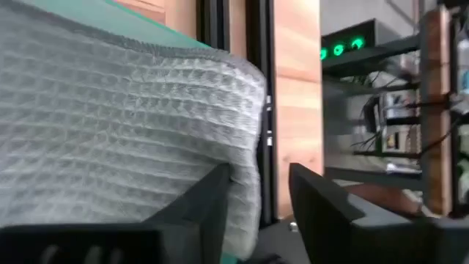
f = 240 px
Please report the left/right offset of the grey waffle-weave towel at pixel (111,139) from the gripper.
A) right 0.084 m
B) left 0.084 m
B) left 0.084 m
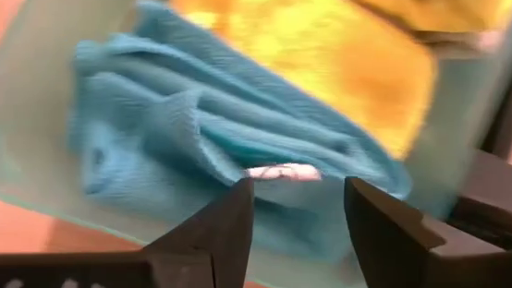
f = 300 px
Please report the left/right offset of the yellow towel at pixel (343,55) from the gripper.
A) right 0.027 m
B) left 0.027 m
A) right 0.027 m
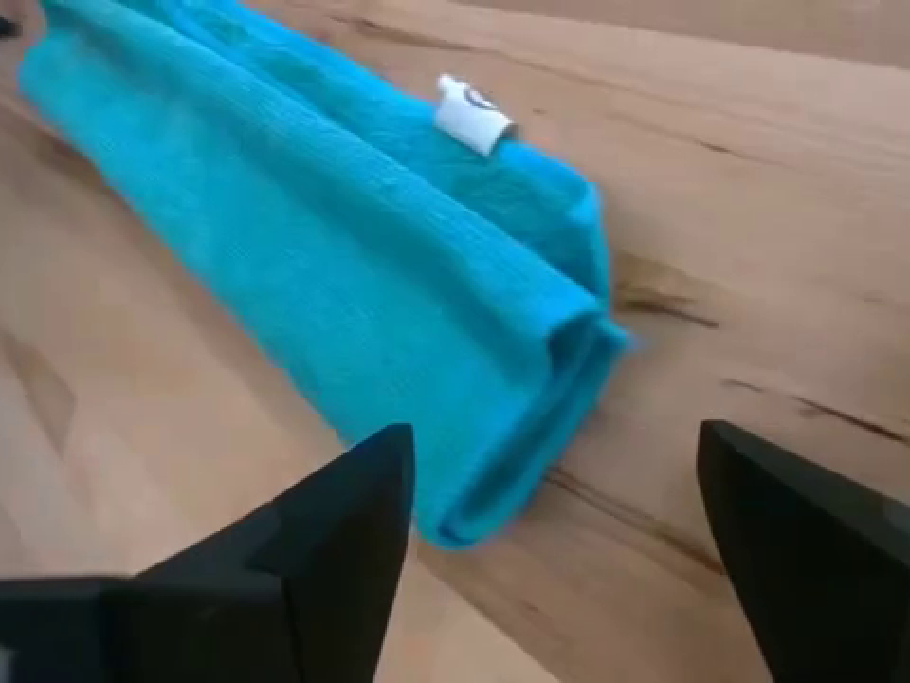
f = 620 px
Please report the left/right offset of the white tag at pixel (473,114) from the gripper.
Left 0.017 m
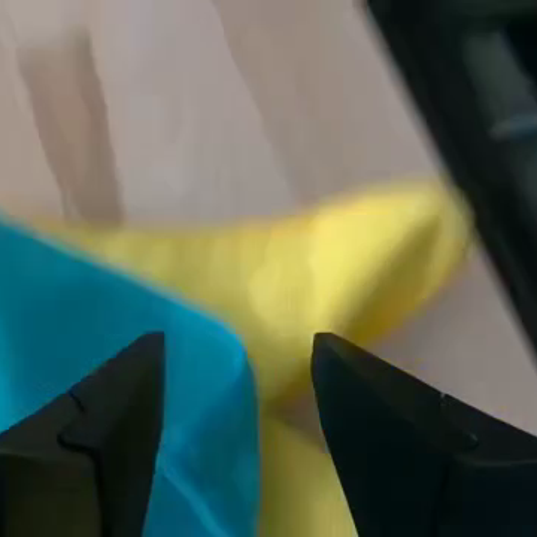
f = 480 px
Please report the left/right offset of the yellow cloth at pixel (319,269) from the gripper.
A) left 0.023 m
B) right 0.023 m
B) right 0.023 m
